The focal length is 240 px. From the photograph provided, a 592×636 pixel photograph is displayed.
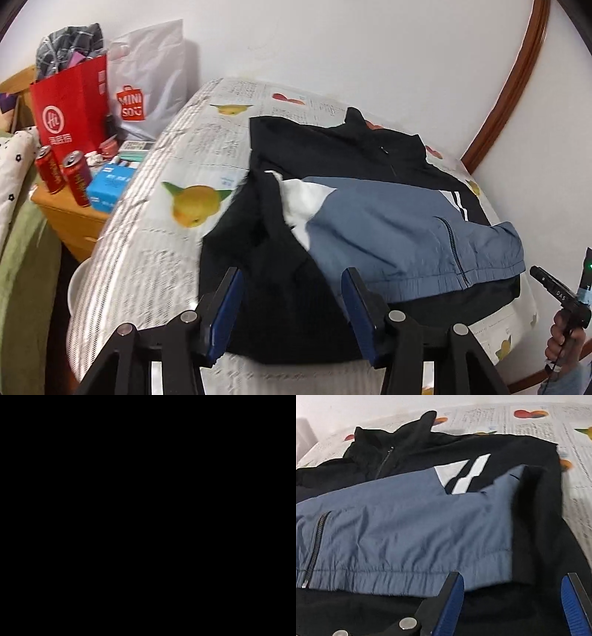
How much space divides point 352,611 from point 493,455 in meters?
0.277

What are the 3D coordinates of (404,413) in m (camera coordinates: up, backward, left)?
(0.288, -0.649, 0.127)

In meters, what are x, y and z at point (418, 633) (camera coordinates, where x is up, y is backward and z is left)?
(-0.040, -0.076, 0.011)

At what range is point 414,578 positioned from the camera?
0.212 meters

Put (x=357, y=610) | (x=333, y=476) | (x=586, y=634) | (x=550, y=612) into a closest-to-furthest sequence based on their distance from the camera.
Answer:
(x=586, y=634) → (x=550, y=612) → (x=357, y=610) → (x=333, y=476)

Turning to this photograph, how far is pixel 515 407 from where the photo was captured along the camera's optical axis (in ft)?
1.730

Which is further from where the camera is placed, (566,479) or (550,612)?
(566,479)

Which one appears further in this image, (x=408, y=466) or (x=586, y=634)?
(x=408, y=466)

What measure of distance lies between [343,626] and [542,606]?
189 mm

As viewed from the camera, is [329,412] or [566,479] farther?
[329,412]

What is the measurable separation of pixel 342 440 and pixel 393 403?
0.180 meters

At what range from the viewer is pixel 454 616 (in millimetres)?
94

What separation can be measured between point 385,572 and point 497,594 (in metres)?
0.108

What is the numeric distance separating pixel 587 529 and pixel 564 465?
0.439 ft

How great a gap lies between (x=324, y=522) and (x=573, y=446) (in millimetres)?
403

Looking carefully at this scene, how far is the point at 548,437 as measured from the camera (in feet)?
1.290

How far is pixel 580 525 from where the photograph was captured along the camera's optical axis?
0.238 metres

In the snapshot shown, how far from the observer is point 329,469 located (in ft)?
1.649

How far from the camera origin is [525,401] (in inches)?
21.39

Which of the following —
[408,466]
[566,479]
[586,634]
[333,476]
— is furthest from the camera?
[333,476]

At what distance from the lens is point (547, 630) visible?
157 millimetres

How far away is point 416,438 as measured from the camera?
43.2 cm

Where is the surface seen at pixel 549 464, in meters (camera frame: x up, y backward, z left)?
(0.070, -0.297, -0.140)
